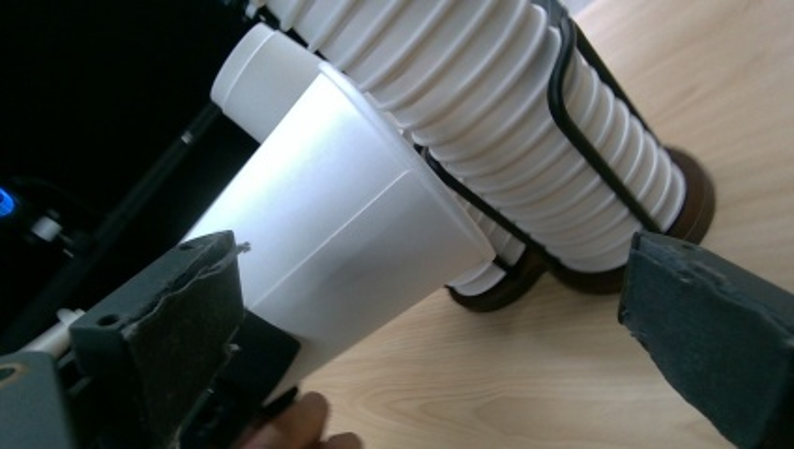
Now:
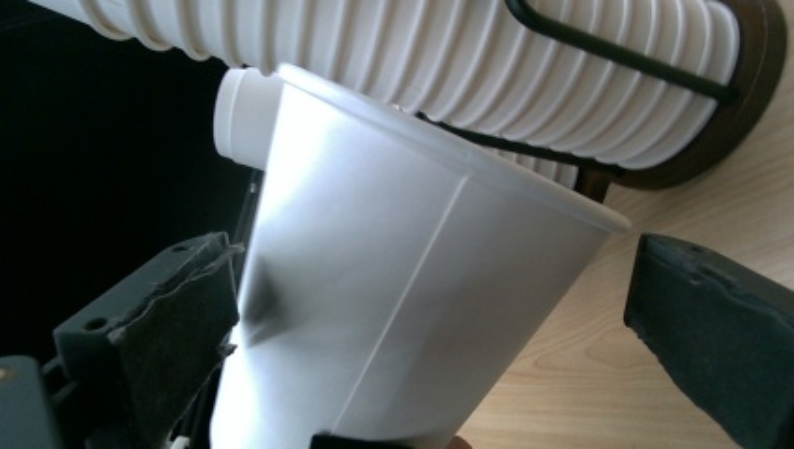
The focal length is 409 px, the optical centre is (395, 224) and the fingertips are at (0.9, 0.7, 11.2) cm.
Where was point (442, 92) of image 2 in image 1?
[463, 139]
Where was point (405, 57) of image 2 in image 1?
[451, 97]
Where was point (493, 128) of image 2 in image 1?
[482, 188]
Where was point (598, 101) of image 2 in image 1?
[575, 204]
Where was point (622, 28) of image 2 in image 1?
[616, 155]
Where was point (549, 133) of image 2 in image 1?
[524, 212]
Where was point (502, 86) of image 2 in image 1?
[512, 158]
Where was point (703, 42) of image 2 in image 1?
[661, 192]
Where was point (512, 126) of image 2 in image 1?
[499, 193]
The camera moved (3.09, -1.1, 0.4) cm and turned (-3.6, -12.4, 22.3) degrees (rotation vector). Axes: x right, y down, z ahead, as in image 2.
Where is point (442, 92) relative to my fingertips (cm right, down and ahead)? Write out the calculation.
Match in image 1: (463, 139)
Lens distortion: small
Corrected for the turn = (463, 139) rotated by (3.6, 12.4, -22.3) degrees = (512, 68)
Shift in x = 512 - 442 = 70 px
Pixels from centre = 512 - 395 = 117 px
Depth = (focal length × move right - pixels from centre × move ahead) / shift = (409 × 3.09 - 117 × 0.4) / 70 = (1263.81 - 46.8) / 70 = 1217.01 / 70 = 17.4 cm
Right of the camera = (x - centre x) × depth / focal length = (442 - 395) × 17.4 / 409 = 2.0 cm
Down from the camera = (y - centre y) × depth / focal length = (92 - 224) × 17.4 / 409 = -5.6 cm
Offset = (right, down, depth) - fingertips = (2.0, -5.6, 17.4) - (0.9, 0.7, 11.2) = (1.1, -6.3, 6.2) cm
If I closed now, would that point be between the fingertips? no
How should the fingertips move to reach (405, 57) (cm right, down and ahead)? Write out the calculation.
Match in image 1: (451, 97)
Lens distortion: small
Corrected for the turn = (451, 97) rotated by (3.6, 12.4, -22.3) degrees = (483, 33)
Shift in x = 483 - 405 = 78 px
Pixels from centre = 483 - 395 = 88 px
Depth = (focal length × move right - pixels from centre × move ahead) / shift = (409 × 3.09 - 88 × 0.4) / 78 = (1263.81 - 35.2) / 78 = 1228.61 / 78 = 15.8 cm
Right of the camera = (x - centre x) × depth / focal length = (405 - 395) × 15.8 / 409 = 0.4 cm
Down from the camera = (y - centre y) × depth / focal length = (57 - 224) × 15.8 / 409 = -6.5 cm
Offset = (right, down, depth) - fingertips = (0.4, -6.5, 15.8) - (0.9, 0.7, 11.2) = (-0.5, -7.2, 4.6) cm
If I closed now, would that point be between the fingertips? no
